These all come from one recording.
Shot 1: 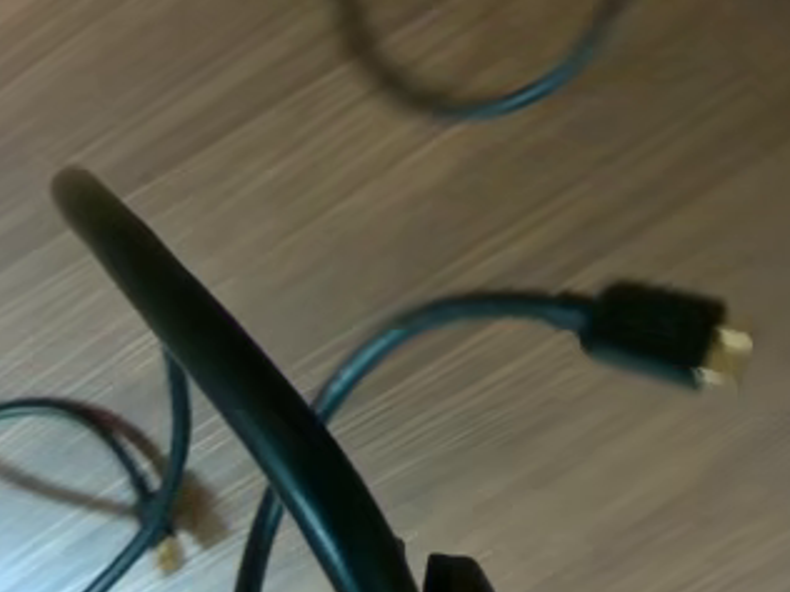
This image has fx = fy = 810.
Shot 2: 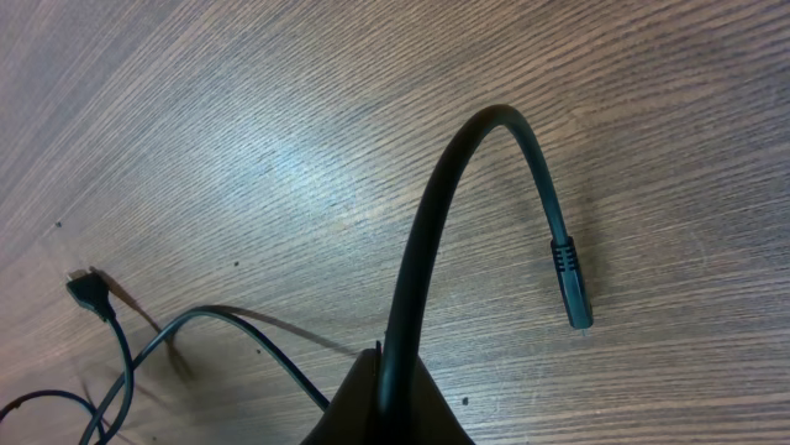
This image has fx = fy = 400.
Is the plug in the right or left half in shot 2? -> left
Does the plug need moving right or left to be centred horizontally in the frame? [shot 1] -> left
